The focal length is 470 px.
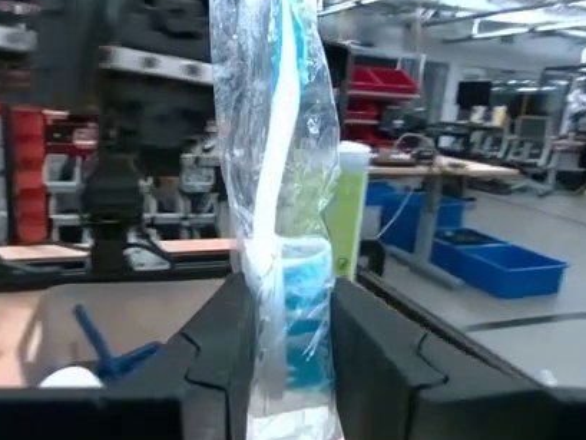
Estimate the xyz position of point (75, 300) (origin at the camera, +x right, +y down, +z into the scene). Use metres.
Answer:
(-0.209, 0.077, 0.421)

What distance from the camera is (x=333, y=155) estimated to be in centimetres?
10.7

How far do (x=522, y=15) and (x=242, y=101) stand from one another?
630.4cm

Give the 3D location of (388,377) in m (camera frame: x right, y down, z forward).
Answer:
(0.013, 0.022, 0.068)

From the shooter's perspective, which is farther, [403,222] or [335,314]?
[403,222]

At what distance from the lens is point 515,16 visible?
542.0 centimetres

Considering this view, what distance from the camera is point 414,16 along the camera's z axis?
17.451 feet

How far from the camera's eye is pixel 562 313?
2.86m

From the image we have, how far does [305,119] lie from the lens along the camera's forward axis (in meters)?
0.11

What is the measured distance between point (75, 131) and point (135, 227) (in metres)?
1.87

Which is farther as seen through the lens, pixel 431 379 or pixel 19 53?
pixel 19 53

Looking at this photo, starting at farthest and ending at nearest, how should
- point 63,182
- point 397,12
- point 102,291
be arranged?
point 397,12 → point 63,182 → point 102,291

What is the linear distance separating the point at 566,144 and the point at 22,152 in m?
5.61

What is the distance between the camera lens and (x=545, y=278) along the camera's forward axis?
10.041ft

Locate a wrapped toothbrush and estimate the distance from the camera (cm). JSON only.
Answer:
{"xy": [272, 169], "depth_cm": 10.6}

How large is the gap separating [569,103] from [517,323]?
3858mm

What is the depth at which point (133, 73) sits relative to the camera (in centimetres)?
21.9

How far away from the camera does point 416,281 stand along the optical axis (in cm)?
310.9
